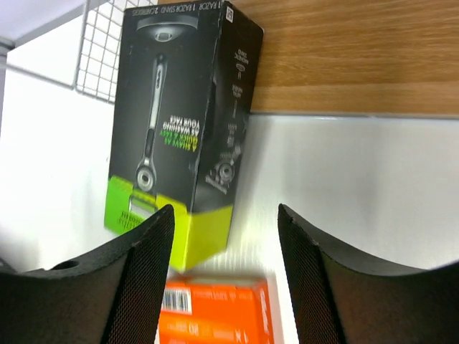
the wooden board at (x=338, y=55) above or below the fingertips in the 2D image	above
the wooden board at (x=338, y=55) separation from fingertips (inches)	5.2
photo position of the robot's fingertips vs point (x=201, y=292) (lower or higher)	higher
